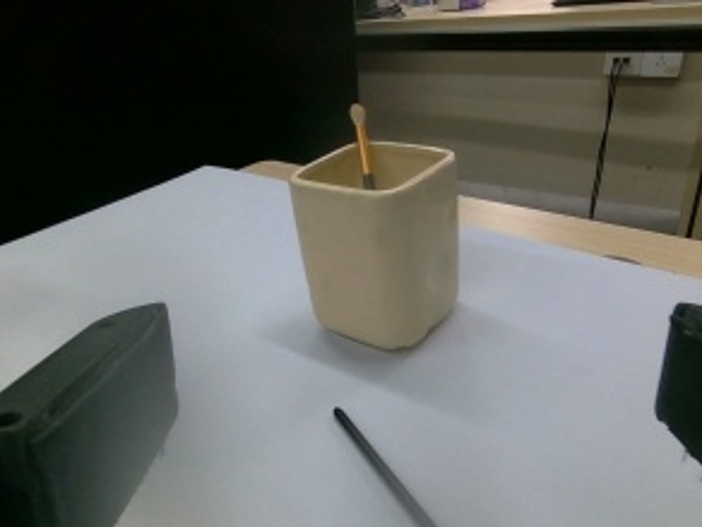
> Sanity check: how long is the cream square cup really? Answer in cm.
approx. 13.6 centimeters
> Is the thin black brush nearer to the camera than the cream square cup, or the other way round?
the thin black brush
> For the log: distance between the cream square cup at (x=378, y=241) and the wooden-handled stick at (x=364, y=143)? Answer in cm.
approx. 9.4 centimeters
